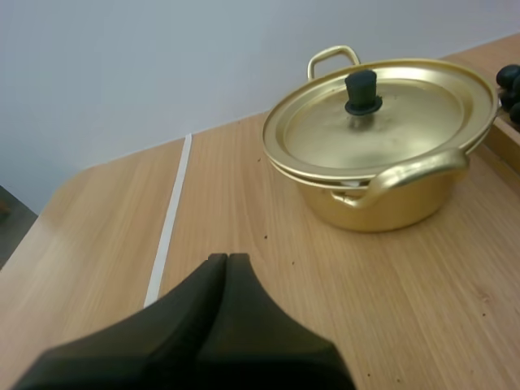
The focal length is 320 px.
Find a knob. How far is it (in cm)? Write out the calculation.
Pixel: (363, 101)
Edge pixels: (362, 71), (363, 114)
Size in the image = sqrt((363 - 362)^2 + (114 - 71)^2) = 43 px
Physical size ≈ 3.2 cm
Depth = focal length * physical size / size in the image = 320 * 3.2 / 43 = 23.8 cm
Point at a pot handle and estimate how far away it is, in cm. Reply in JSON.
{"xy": [452, 162], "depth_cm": 15.9}
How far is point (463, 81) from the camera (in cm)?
23.6
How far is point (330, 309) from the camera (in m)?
0.214
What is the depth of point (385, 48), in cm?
41.6
